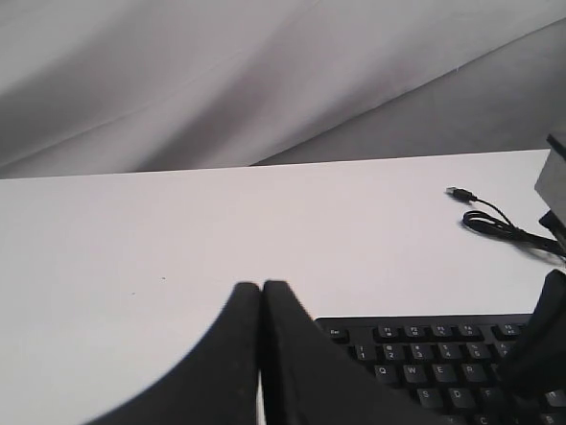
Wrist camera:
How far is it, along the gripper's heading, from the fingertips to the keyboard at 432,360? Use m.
0.169 metres
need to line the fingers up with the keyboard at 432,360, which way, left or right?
Right
